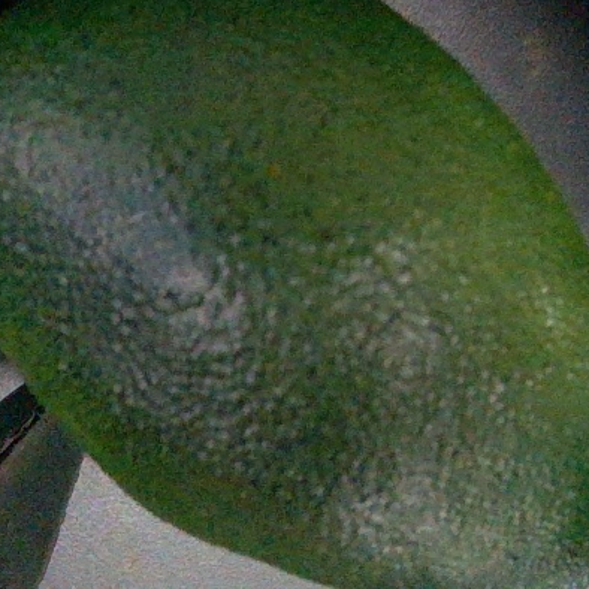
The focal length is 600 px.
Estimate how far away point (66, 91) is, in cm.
5.4
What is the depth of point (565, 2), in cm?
9.1
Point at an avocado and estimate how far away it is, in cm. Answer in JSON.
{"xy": [287, 277], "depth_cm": 5.4}
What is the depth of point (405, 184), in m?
0.06
